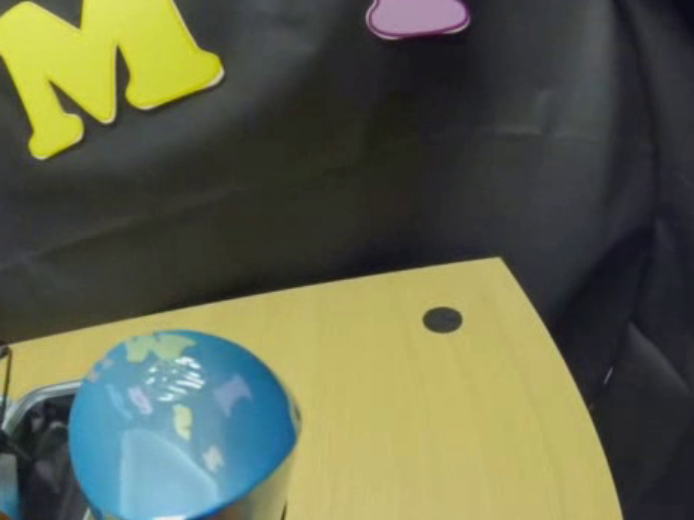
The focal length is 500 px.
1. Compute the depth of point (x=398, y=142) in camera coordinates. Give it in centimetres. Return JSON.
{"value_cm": 77.0}
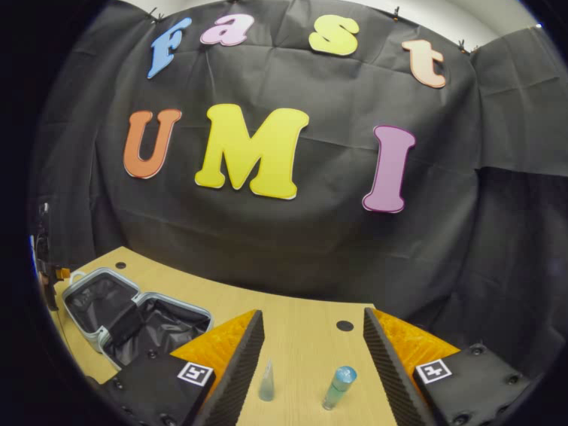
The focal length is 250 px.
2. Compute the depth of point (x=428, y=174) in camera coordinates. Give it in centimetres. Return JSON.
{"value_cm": 79.5}
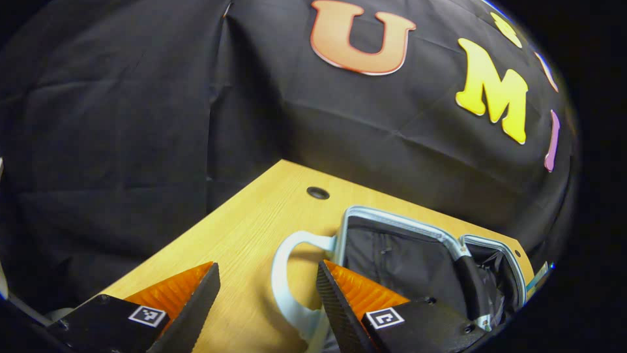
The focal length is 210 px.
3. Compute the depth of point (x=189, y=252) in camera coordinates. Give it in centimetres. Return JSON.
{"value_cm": 21.0}
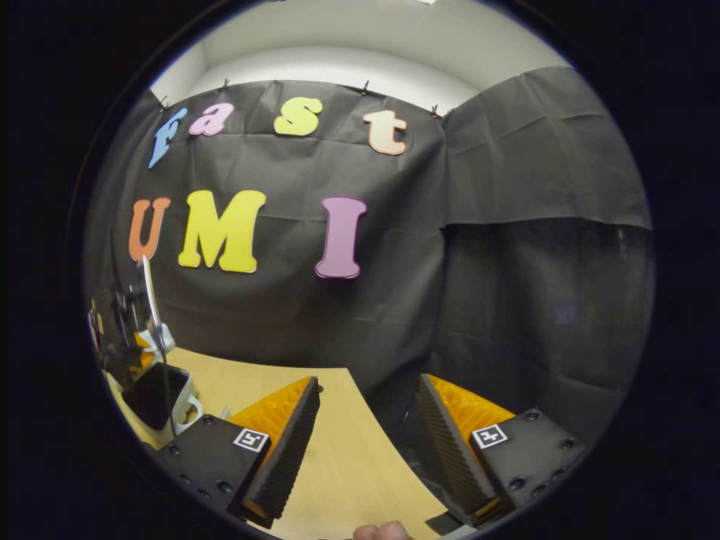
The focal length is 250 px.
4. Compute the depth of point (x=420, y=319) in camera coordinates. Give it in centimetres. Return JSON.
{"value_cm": 101.7}
